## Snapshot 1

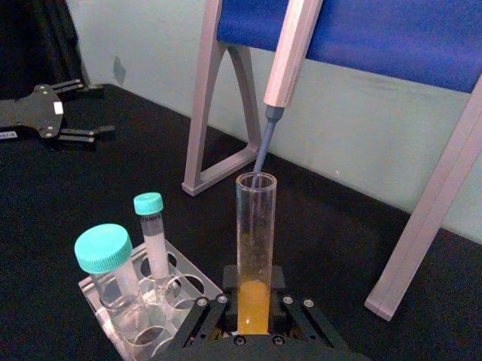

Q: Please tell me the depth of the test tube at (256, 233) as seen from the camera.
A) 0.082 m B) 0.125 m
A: B)
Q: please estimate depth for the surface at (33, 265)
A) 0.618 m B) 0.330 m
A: B)
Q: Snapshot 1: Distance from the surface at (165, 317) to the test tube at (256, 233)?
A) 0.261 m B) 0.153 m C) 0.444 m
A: B)
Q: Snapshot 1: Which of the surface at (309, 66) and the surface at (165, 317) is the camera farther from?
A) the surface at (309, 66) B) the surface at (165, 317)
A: A)
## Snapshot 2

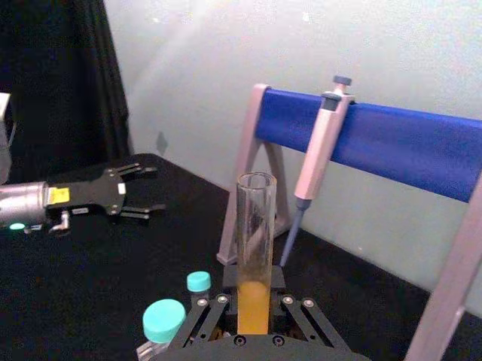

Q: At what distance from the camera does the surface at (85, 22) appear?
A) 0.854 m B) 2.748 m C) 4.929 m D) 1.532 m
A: A)
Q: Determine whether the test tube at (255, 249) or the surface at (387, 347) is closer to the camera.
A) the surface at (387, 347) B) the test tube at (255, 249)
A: B)
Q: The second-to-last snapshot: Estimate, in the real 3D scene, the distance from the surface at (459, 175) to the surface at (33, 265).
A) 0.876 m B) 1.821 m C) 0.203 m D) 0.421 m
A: D)
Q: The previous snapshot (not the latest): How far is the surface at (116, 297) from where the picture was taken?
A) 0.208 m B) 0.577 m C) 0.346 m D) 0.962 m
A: A)
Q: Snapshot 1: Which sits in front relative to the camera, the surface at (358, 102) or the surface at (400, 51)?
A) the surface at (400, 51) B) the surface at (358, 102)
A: A)
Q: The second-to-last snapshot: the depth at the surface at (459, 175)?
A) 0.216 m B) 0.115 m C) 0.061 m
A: A)
